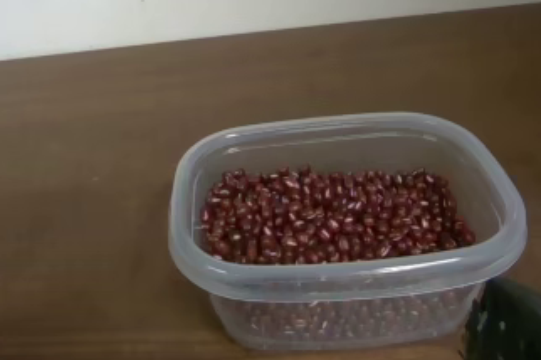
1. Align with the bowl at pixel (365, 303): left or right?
Looks like right.
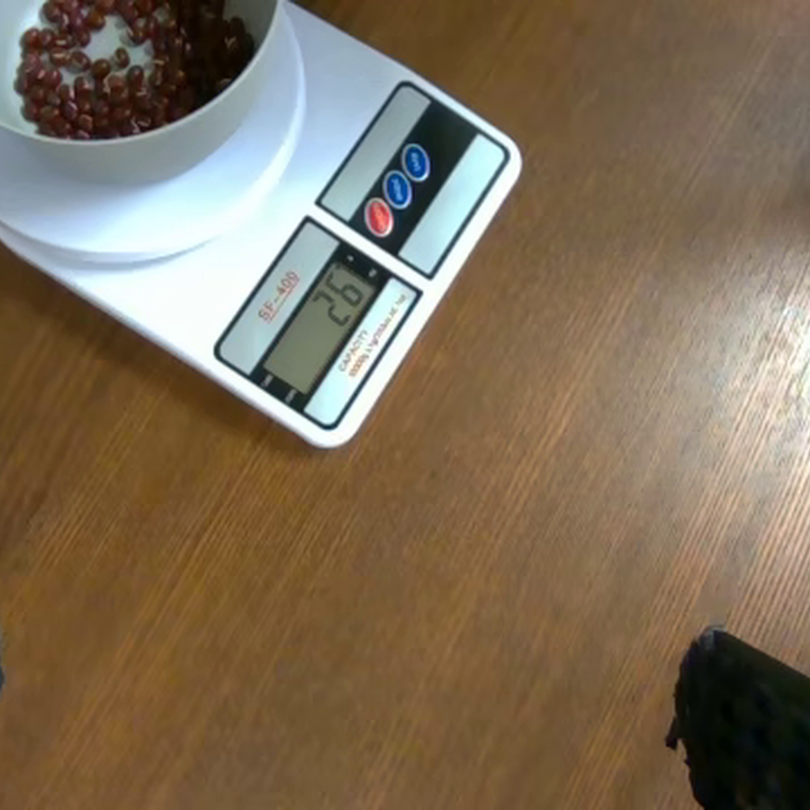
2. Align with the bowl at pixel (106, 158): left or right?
Looks like left.
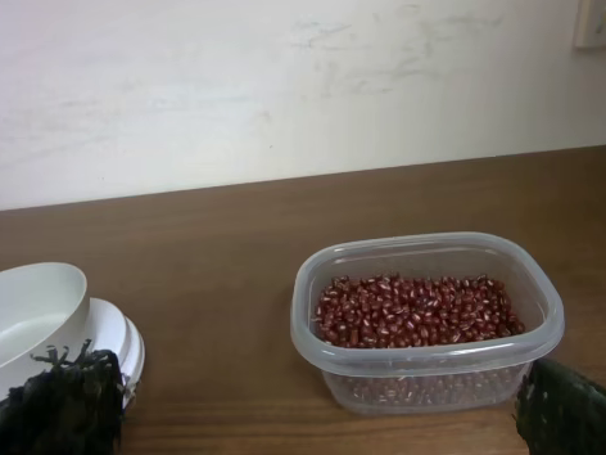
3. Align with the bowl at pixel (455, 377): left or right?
Looks like right.
